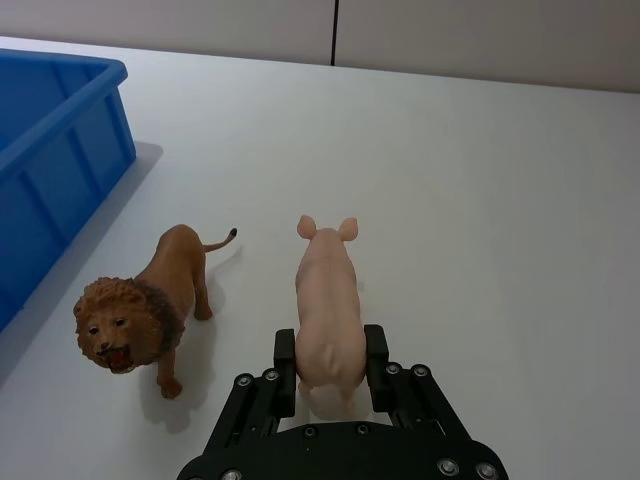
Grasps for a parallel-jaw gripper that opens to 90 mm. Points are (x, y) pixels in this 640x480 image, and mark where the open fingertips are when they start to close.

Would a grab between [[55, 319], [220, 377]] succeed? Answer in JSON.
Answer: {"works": true}

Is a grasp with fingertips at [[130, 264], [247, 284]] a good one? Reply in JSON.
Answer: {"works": true}

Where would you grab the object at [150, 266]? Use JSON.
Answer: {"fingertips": [[125, 272], [218, 299]]}

